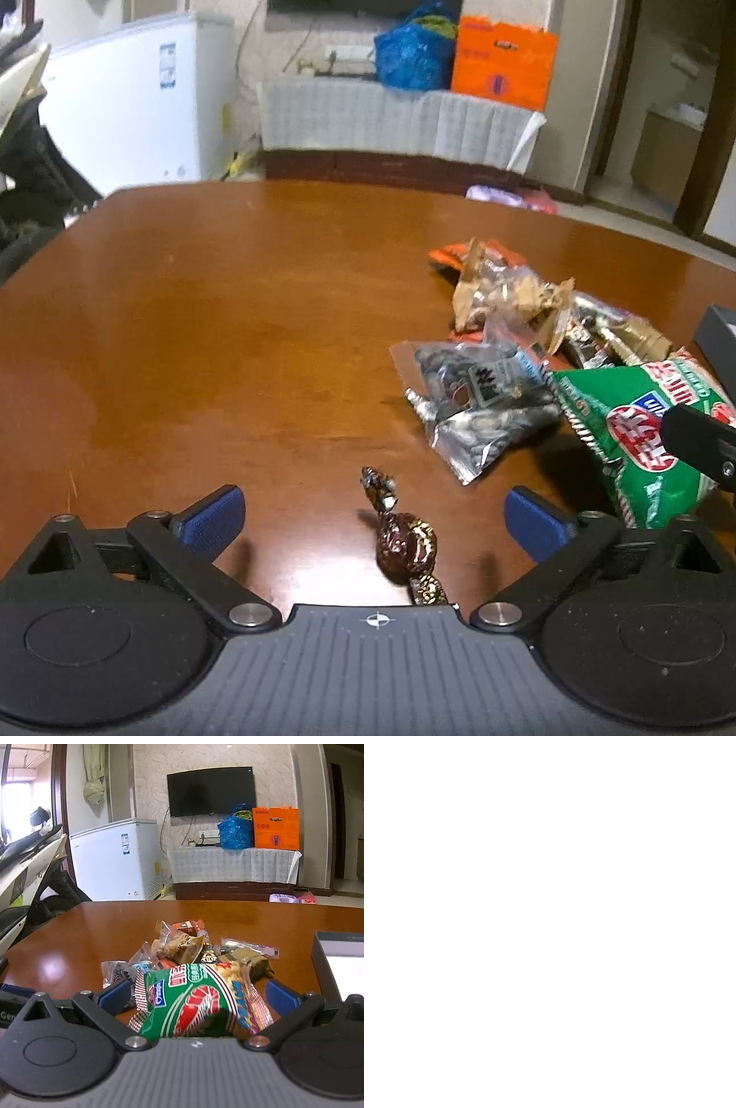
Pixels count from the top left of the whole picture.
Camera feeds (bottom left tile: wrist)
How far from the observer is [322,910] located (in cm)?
46.3

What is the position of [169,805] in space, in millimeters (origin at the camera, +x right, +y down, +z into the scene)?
(-170, -1405, 2148)

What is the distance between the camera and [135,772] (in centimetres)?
209.6

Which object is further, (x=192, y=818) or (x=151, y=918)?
(x=192, y=818)

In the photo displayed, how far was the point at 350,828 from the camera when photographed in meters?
2.419

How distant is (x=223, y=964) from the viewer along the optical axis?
0.640 ft

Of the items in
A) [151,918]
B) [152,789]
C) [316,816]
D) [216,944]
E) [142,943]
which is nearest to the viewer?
[216,944]

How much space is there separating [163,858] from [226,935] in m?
2.248

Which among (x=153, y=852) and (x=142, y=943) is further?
(x=153, y=852)

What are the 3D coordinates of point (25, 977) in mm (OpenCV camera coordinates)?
(-316, 99, 322)

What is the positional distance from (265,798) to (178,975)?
2.378m

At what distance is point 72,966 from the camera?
0.354 meters

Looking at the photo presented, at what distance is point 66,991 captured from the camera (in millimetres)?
288

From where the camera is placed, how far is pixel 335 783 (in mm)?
2162

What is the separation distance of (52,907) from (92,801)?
1.905m

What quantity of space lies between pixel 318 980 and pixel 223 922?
0.824 feet

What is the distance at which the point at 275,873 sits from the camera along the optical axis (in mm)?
1756

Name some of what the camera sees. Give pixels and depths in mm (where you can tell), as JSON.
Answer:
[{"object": "scooter", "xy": [11, 890]}, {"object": "green shrimp-chip bag", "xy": [201, 1002], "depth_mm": 150}]
